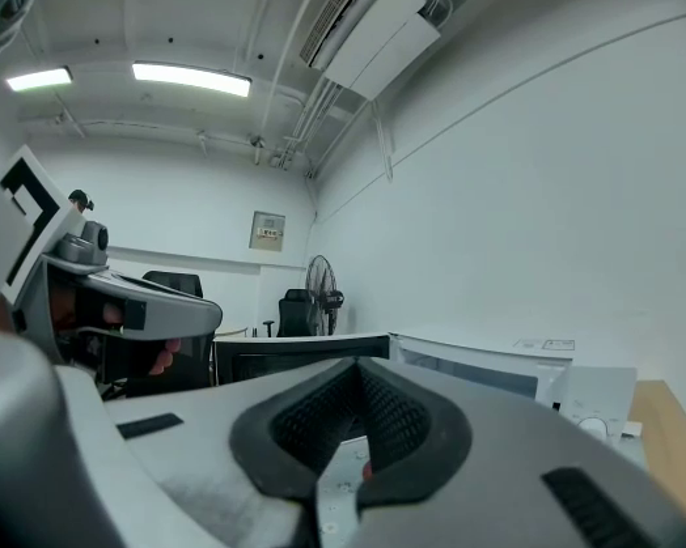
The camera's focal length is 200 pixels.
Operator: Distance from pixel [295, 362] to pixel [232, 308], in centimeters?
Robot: 248.2 centimeters
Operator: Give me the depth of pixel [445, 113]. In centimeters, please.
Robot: 96.2 centimeters
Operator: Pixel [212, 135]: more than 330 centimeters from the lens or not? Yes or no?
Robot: no
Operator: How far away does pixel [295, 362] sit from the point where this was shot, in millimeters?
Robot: 353 millimeters
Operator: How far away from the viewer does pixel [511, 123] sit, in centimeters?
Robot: 61.5 centimeters
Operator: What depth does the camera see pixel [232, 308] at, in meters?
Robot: 2.419 meters
